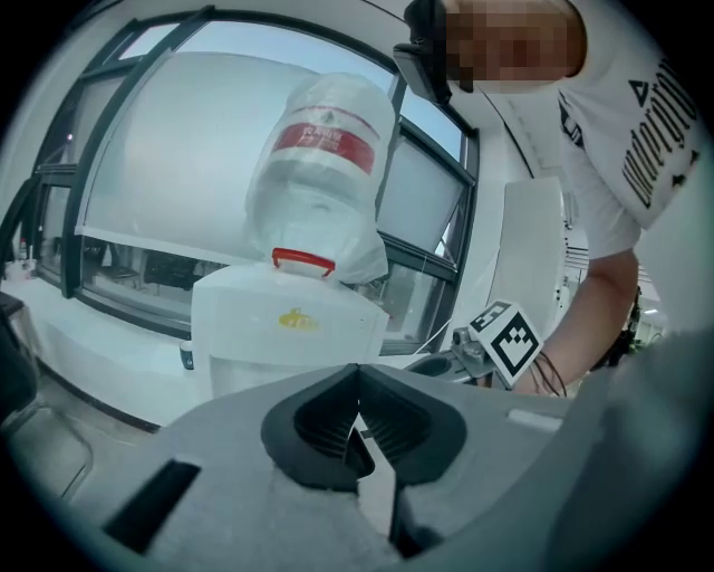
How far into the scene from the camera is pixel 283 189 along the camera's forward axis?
0.772ft

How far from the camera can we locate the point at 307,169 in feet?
0.756

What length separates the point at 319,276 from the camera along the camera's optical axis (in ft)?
0.978

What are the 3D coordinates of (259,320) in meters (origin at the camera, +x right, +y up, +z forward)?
(-0.126, -0.049, 0.197)

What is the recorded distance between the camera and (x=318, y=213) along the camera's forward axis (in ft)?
0.836

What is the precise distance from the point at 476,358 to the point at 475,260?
4.203 ft

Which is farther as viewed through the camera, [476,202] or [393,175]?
[476,202]

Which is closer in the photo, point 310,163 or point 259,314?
point 259,314

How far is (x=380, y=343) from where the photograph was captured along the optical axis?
0.948ft

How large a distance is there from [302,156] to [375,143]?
147mm

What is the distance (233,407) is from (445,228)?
5.255 ft

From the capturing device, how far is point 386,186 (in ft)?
3.229

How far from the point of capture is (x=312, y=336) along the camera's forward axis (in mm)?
231

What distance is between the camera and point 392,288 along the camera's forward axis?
1.281 meters

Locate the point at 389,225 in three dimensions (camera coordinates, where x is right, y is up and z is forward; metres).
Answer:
(0.224, 0.387, 1.099)

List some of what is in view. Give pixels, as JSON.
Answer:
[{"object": "white water dispenser", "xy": [288, 325]}, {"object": "large water bottle", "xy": [325, 169]}]

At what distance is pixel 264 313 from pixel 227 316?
0.162 feet

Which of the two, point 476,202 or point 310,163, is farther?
point 476,202
